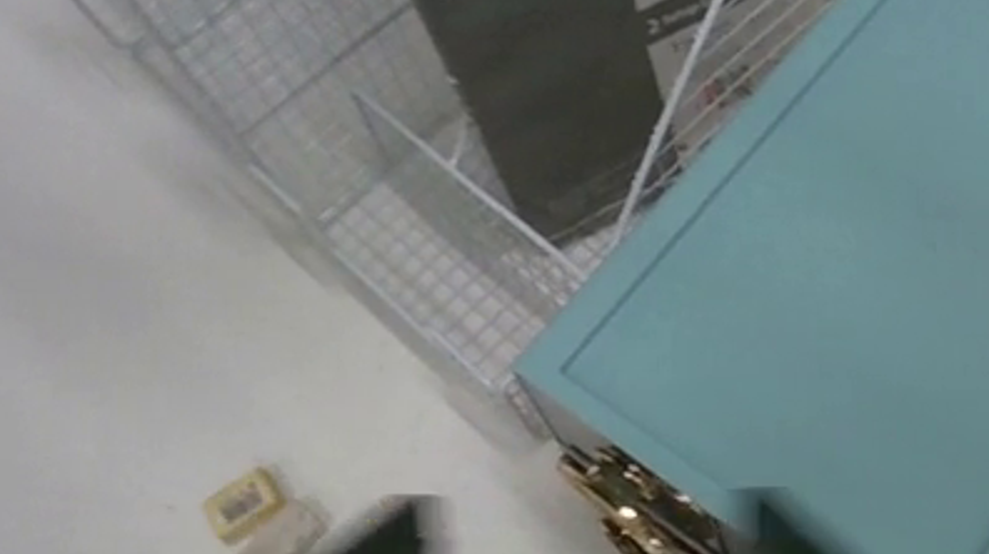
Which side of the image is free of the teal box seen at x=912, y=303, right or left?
left
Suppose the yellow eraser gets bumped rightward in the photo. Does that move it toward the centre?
yes
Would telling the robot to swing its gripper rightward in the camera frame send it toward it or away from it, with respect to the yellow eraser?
away from it
